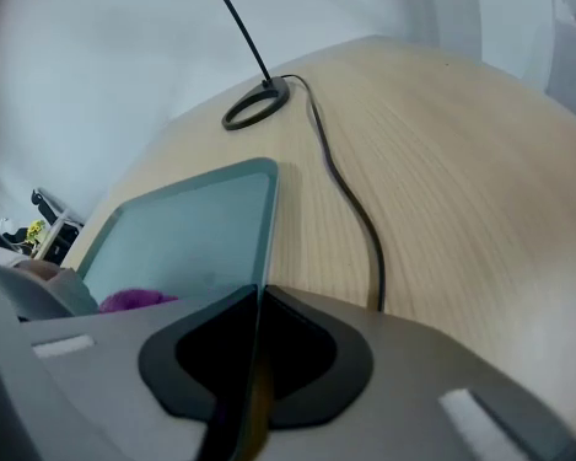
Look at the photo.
The z-distance from the camera to the spot at (398, 149) is 14.8 cm.
Relative to the camera, the spot at (171, 129) is deeper than the spot at (184, 244) by 35.6 cm.
In the comparison between the spot at (184, 294) and the spot at (294, 43), the closer to the camera is the spot at (184, 294).
As for the spot at (382, 209) and the spot at (385, 312), the farther away is the spot at (382, 209).
The vector from the spot at (382, 209) to the spot at (385, 312) has a length of 6.8 cm.
Between the spot at (171, 129) and the spot at (184, 294), the distance is 65.0 cm.
The spot at (294, 43) and the spot at (398, 149) are 65.5 cm apart.
